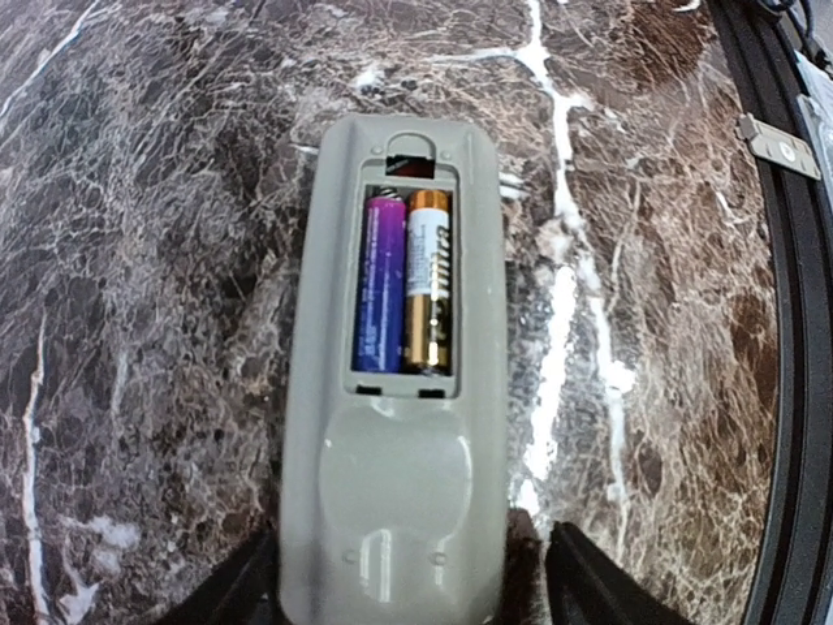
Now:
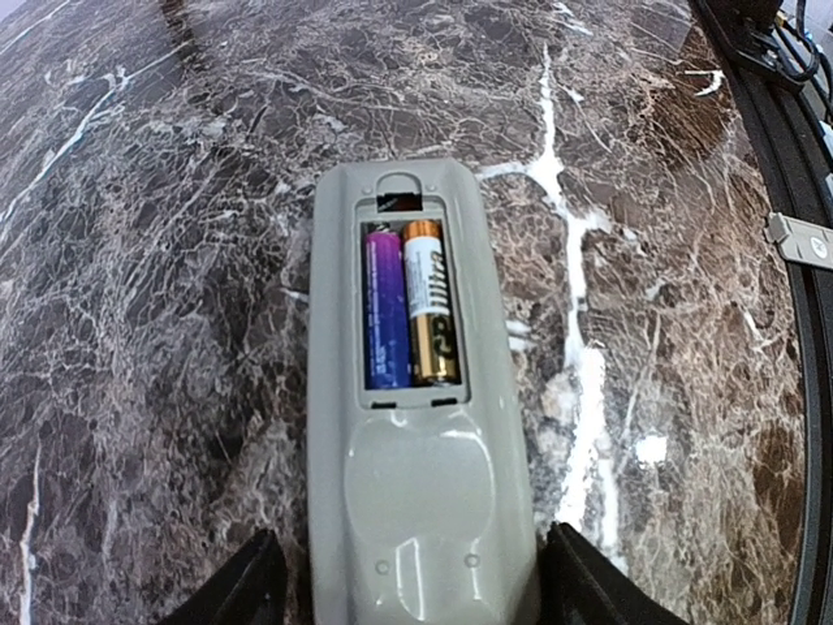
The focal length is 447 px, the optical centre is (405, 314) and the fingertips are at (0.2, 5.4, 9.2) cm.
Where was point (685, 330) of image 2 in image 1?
[662, 197]
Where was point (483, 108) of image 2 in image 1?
[474, 3]
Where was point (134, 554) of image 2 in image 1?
[145, 404]
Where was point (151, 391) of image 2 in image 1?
[163, 243]
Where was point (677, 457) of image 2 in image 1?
[661, 304]
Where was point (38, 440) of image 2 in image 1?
[43, 309]
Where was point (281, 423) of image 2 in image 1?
[295, 260]
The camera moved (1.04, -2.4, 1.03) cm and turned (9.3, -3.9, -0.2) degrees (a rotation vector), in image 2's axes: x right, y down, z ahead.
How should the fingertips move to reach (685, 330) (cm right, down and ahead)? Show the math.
Match in image 1: (662, 197)
Lens distortion: too large to triangulate
Depth by eye ~ 12.5 cm
Right of the camera ~ 9.0 cm
Down from the camera ~ 0.5 cm
Offset = (right, down, depth) - fingertips = (9.0, 0.5, 12.5) - (0.2, 5.4, 9.2) = (8.8, -4.9, 3.3) cm
Between the fingers? no
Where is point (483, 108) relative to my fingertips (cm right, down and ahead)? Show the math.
Match in image 1: (474, 3)
Lens distortion: too large to triangulate
Depth by eye ~ 16.8 cm
Right of the camera ~ 3.2 cm
Down from the camera ~ -8.4 cm
Offset = (right, down, depth) - fingertips = (3.2, -8.4, 16.8) - (0.2, 5.4, 9.2) = (3.0, -13.8, 7.6) cm
Between the fingers? no
